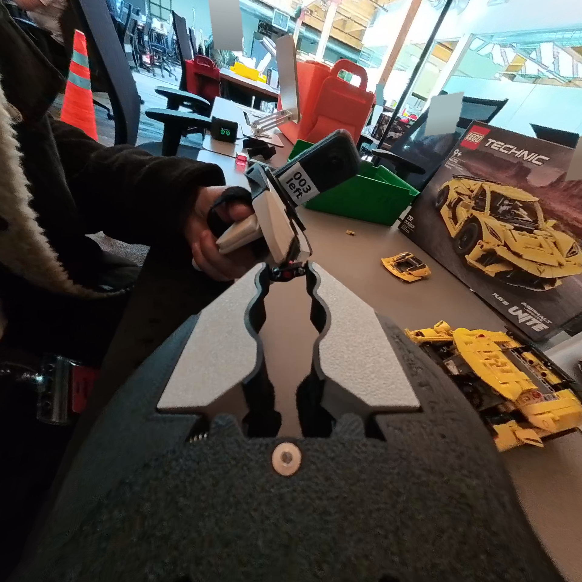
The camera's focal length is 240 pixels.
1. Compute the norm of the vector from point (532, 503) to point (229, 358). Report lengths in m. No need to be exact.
roughly 0.32 m
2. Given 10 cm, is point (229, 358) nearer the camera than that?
yes
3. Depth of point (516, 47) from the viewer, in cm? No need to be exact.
Depth: 381 cm.
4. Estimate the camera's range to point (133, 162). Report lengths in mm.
I'd estimate 259 mm.
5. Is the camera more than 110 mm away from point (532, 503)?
yes
